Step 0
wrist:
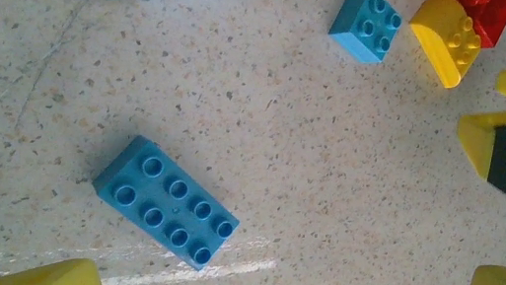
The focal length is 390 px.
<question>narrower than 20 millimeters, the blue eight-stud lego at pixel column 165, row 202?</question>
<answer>No</answer>
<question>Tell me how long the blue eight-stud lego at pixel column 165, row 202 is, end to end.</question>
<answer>65 millimeters</answer>
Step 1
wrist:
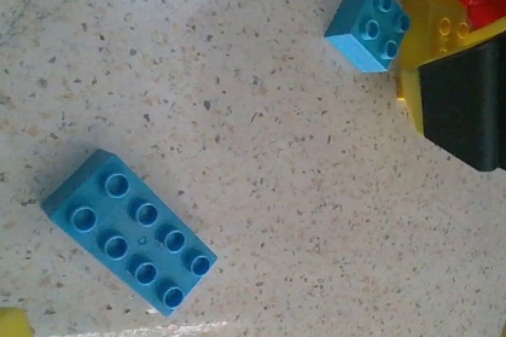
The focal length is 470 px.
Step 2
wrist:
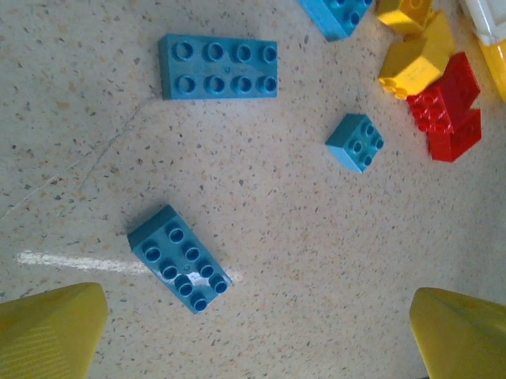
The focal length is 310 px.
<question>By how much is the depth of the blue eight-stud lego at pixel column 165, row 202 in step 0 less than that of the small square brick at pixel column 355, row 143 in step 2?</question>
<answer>43 millimeters</answer>
